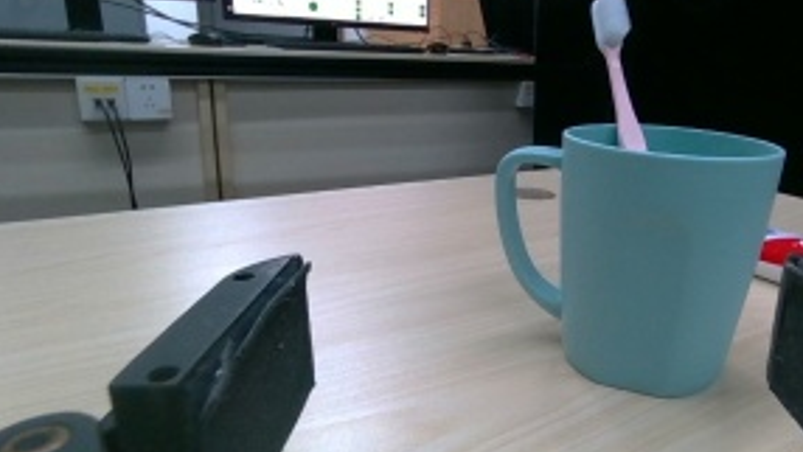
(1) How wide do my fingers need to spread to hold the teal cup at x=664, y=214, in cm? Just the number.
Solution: 11.1
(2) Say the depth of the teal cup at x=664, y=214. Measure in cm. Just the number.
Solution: 21.9
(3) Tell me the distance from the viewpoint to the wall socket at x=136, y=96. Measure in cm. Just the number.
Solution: 127.6
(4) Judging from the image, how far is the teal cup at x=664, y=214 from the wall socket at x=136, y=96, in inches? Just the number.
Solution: 53.4
